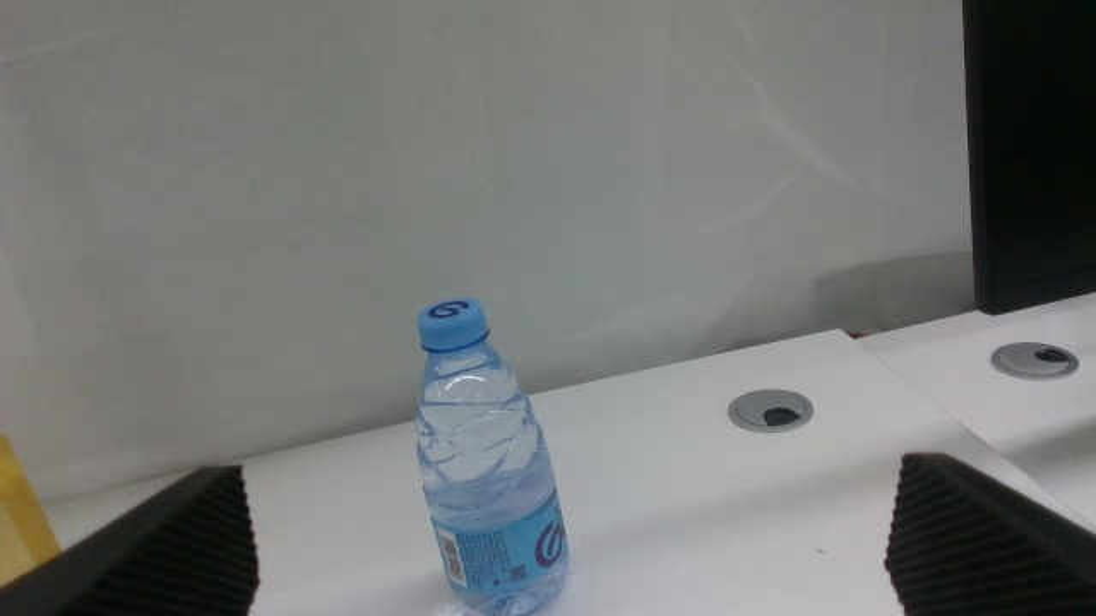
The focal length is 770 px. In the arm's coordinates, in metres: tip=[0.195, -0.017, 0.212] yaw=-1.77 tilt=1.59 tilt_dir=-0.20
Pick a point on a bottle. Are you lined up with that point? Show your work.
Bottle: at (485, 462)
Spot straight below the gripper: below the picture
Error right in the picture: about -0.055 m
Error up in the picture: about 0.225 m
Picture right, in the arm's axes = (cos(yaw), sin(yaw)) = (cos(-1.77), sin(-1.77)) = (-0.198, -0.980)
Picture up, in the arm's axes = (-sin(yaw), cos(yaw)) = (0.980, -0.198)
Move = error right * picture right + error up * picture up = -0.055 * (-0.198, -0.980) + 0.225 * (0.980, -0.198) = (0.231, 0.009) m
Goal = tip + move = (0.195, -0.017) + (0.231, 0.009) = (0.426, -0.008) m
Length of the move = sqrt(0.231^2 + 0.009^2) = 0.231 m
Lined up (within 0.02 m)? 0.231 >= 0.02, so no
